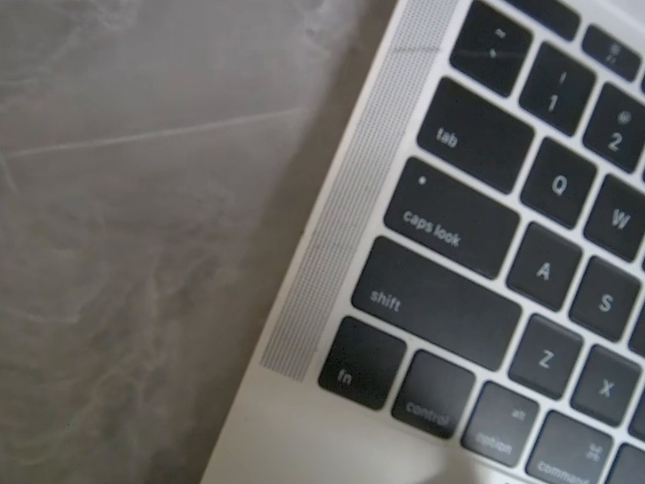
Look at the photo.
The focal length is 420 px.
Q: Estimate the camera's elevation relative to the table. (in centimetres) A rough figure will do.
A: Roughly 10 cm.
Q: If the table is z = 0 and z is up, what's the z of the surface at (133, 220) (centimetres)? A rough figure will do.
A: Roughly 0 cm.
